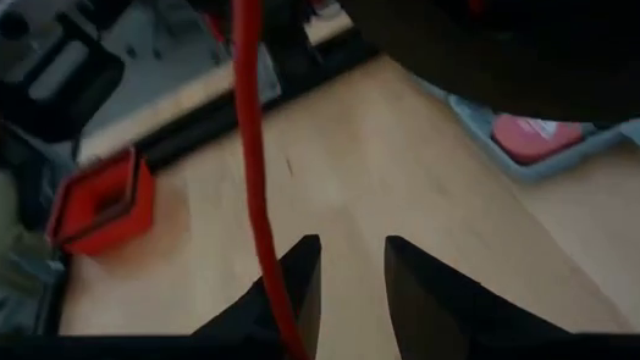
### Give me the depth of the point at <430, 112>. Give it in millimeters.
The depth is 423 mm.

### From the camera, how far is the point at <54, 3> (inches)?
Maybe 3.8 in.

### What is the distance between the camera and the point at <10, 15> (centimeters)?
Estimated at 9.2 cm.

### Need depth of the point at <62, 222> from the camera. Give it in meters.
That's 0.475 m.

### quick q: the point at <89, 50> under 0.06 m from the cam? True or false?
False.

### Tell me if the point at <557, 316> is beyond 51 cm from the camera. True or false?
False.

